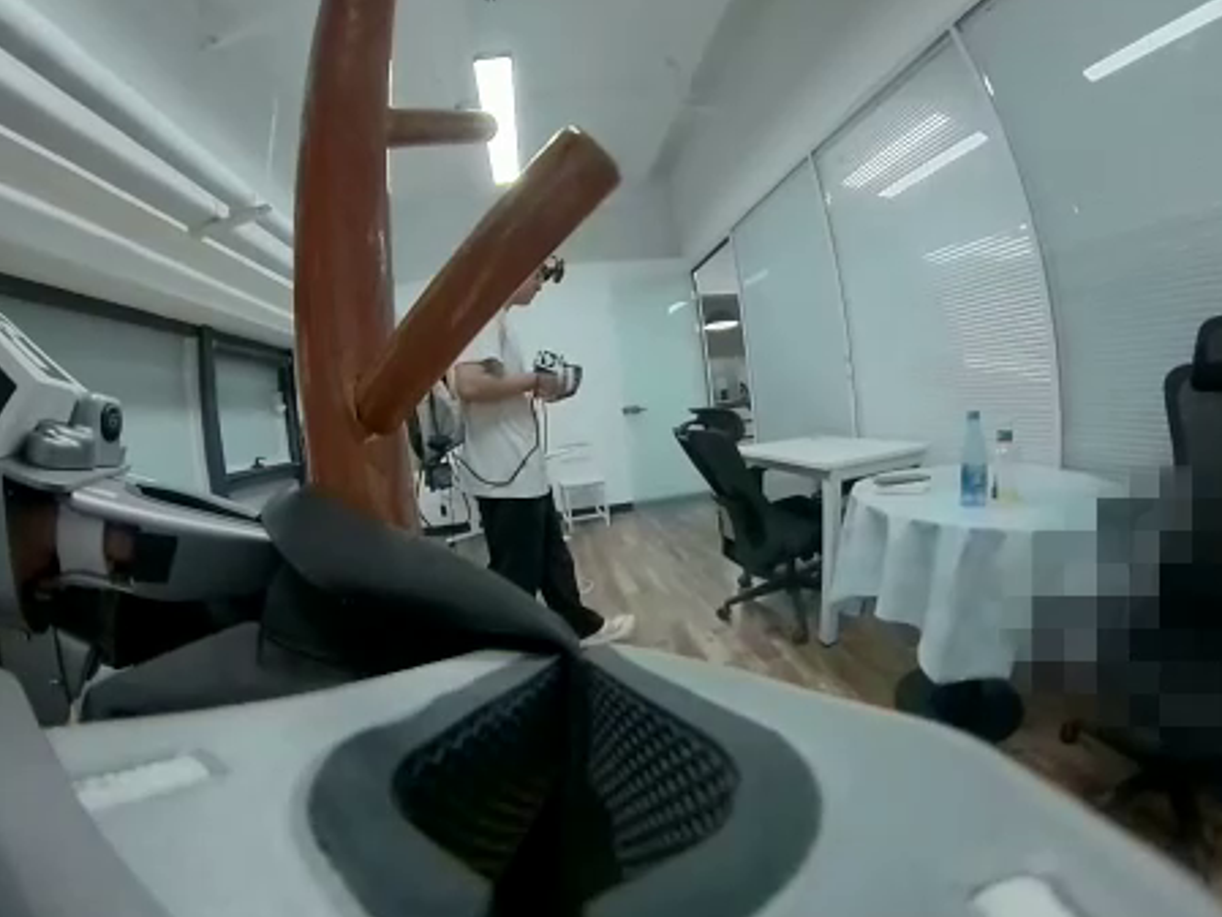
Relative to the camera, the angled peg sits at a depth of 9.2 cm.
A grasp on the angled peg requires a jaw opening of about 1.6 cm.
